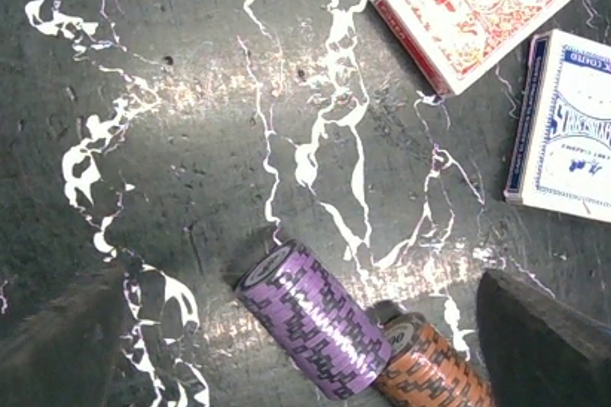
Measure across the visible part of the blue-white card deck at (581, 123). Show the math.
Actual size ≈ 9.1 cm
Edges: (564, 212), (598, 43)
Apparent size = √((598 - 564)² + (212 - 43)²) = 172 px
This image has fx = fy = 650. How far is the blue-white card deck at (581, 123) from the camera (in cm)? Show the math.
Distance from the camera = focal length × actual size / apparent size = 650 × 9.1 / 172 = 34.4 cm
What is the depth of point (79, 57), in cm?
29.2
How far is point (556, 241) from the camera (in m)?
0.35
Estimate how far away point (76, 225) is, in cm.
29.3
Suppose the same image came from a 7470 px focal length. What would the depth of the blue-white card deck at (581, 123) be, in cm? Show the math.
Distance from the camera = focal length × actual size / apparent size = 7470 × 9.1 / 172 = 395.2 cm
